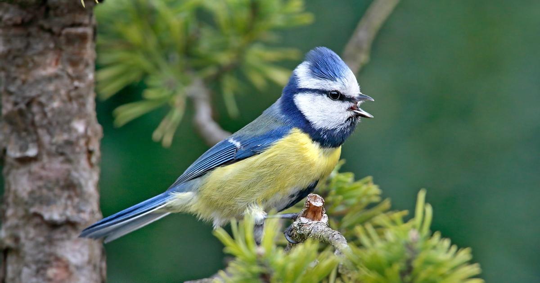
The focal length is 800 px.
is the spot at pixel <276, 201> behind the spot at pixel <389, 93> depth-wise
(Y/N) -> N
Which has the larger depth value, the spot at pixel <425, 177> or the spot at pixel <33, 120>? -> the spot at pixel <425, 177>
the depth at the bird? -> approx. 28.0 cm
